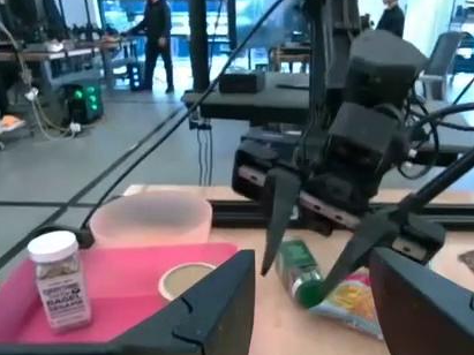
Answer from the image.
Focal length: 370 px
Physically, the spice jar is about 4.3 in in length.
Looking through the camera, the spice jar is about 15.4 in away.
